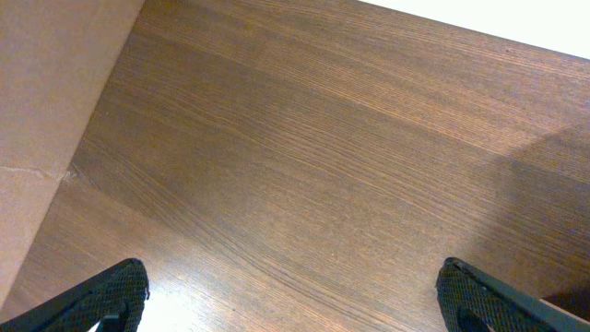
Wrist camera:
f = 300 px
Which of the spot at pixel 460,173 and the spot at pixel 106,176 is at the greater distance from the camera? The spot at pixel 106,176
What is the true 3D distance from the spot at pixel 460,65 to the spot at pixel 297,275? 35.6 centimetres
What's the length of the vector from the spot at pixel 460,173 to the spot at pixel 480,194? 3.4 centimetres
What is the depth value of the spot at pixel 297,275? 40.4 centimetres
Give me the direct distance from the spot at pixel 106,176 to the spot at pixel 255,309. 32.3 centimetres
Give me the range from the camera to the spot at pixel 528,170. 36.5 centimetres
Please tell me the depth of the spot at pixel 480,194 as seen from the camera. 37.2 centimetres
